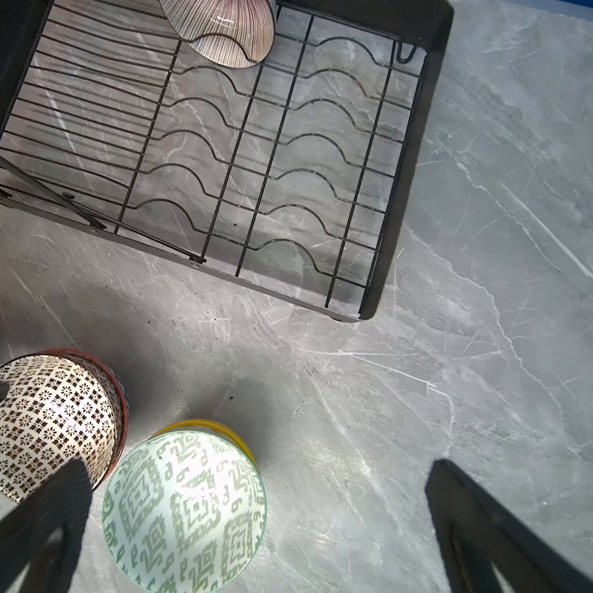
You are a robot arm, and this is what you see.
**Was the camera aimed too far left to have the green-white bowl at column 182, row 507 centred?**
No

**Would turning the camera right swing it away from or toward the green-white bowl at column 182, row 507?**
Away from

